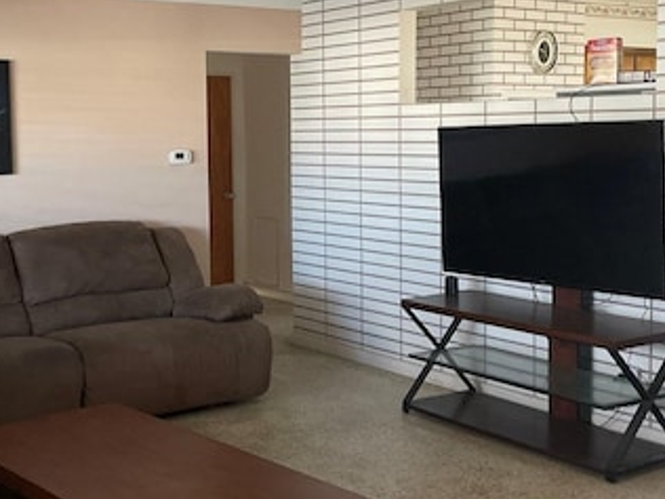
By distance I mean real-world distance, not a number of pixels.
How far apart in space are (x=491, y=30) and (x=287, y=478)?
10.8 feet

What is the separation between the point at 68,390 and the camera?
14.7 ft

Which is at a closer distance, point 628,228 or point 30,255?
point 628,228

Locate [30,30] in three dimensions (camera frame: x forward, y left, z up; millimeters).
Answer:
(5302, 1681, 1218)

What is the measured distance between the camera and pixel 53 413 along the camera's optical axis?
4.26 m

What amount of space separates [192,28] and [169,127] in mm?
632

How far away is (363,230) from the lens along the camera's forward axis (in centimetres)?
591

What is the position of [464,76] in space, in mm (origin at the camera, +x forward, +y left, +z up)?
(5748, -774, 1022)

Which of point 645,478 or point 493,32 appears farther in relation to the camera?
point 493,32

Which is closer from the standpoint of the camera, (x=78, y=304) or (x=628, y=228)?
(x=628, y=228)

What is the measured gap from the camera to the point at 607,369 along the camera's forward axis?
462cm

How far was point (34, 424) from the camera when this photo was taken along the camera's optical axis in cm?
378

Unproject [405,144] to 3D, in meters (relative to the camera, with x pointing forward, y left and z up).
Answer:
(5.54, -0.41, 0.60)

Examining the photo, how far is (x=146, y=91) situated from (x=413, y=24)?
1.64 meters

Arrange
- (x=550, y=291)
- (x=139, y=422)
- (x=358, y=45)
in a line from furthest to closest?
(x=358, y=45)
(x=550, y=291)
(x=139, y=422)

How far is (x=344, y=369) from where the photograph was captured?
19.3 feet

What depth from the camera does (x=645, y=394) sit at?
4075 millimetres

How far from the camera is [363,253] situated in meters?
5.92

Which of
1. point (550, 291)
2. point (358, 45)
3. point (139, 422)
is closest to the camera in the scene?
point (139, 422)

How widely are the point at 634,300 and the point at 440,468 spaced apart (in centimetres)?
118

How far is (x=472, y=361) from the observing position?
4788 millimetres

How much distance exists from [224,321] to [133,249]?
0.73 meters

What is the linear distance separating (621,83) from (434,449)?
7.77 feet
